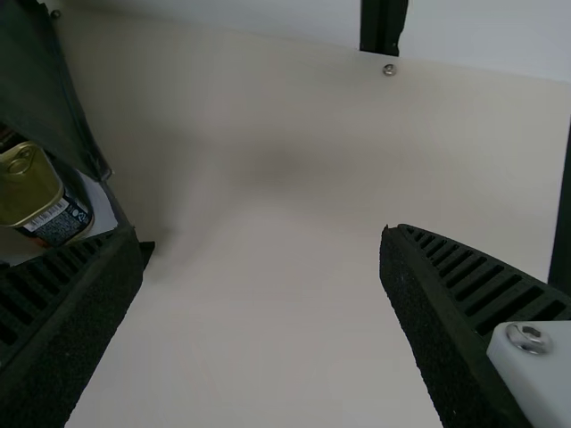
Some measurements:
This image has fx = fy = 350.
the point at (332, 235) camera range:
29.8 centimeters.
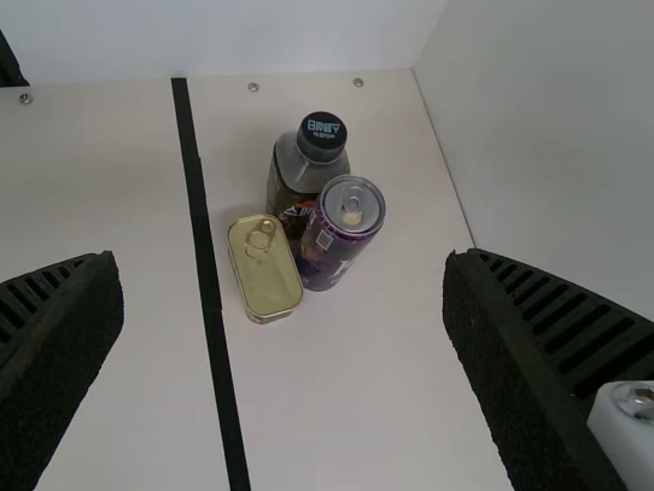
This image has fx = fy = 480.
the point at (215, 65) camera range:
56.5 centimeters.
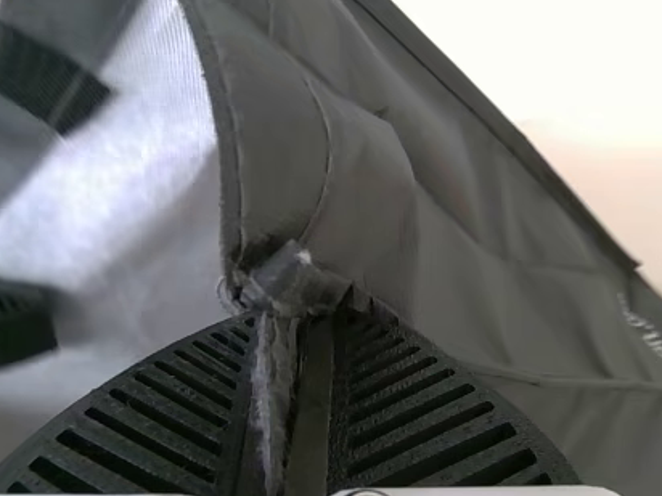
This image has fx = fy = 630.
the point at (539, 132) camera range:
62.3 centimeters.
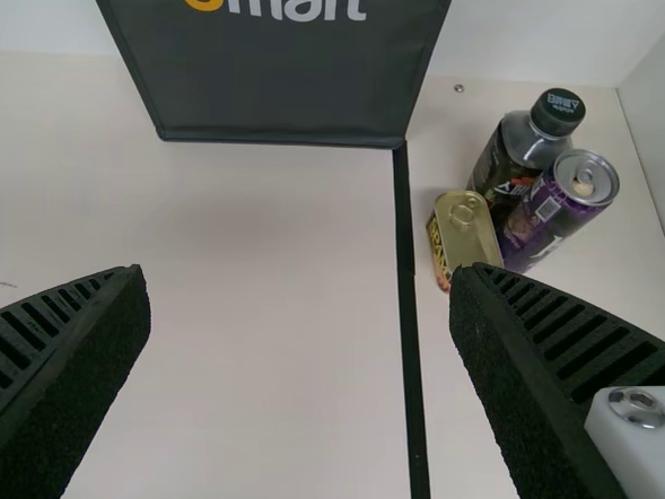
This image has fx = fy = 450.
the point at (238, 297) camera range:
45.2 centimeters.
